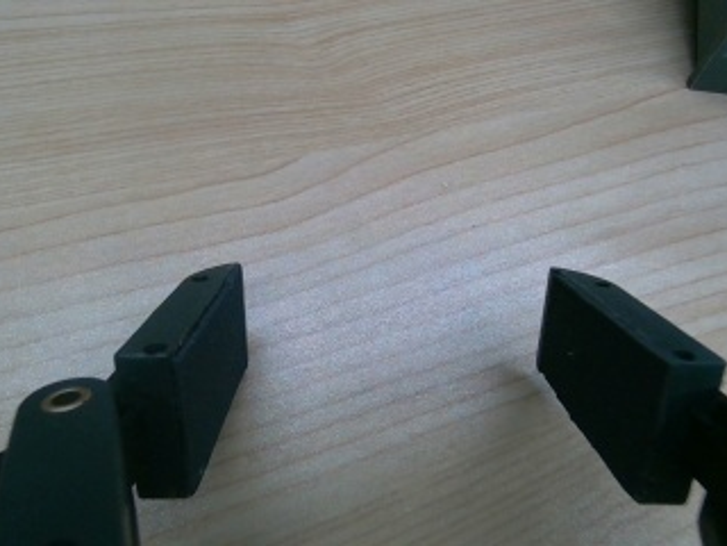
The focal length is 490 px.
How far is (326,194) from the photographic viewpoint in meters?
0.134

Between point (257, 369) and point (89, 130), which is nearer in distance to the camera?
point (257, 369)

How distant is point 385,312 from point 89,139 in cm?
9.7

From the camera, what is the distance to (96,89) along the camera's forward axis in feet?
0.478

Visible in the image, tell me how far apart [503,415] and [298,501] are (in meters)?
0.047

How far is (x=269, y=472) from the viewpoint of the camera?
98mm

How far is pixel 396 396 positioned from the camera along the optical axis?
108 millimetres

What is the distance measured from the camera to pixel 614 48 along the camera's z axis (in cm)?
17.6

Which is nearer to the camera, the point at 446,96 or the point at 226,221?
the point at 226,221

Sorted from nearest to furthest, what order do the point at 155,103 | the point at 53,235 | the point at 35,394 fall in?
1. the point at 35,394
2. the point at 53,235
3. the point at 155,103

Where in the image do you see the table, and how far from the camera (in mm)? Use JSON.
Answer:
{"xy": [344, 149], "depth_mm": 142}

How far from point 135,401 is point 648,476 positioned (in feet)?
0.228

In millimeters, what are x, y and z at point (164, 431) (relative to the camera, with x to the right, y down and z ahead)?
(-27, 21, 65)

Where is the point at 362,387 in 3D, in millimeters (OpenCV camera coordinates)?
(0, 25, 108)

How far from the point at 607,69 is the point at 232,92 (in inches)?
4.96

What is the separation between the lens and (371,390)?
0.108m

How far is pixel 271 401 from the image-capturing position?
105 mm

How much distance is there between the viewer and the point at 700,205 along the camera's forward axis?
0.468 feet
